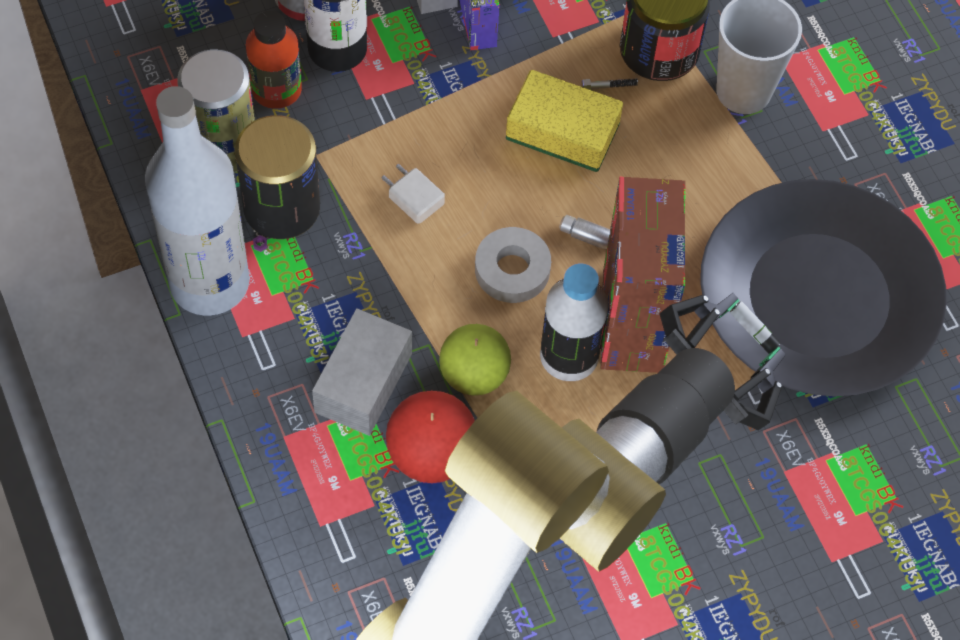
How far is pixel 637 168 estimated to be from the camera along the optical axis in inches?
76.19

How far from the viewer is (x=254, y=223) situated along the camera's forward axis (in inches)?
73.72

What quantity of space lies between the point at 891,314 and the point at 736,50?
0.29 metres

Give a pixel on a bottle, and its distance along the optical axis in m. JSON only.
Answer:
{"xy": [574, 324], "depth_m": 1.731}

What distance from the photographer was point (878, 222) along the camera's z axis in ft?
6.22

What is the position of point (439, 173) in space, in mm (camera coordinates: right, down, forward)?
(-40, -143, 1926)

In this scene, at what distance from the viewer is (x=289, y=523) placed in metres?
1.75

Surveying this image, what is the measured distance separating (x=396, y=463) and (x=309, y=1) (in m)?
0.47

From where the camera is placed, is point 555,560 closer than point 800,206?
Yes

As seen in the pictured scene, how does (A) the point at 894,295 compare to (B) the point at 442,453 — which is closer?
(B) the point at 442,453

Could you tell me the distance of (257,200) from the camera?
1.83 metres

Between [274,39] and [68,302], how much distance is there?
3.172 feet

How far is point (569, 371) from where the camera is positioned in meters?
1.81

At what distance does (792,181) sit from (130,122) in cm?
65.0

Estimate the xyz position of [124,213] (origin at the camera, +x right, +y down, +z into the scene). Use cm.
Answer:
(-34.2, -10.2, 189.5)

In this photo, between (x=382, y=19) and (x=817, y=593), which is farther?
(x=382, y=19)

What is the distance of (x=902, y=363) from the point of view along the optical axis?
1.82 m

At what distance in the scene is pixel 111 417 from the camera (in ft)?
8.69
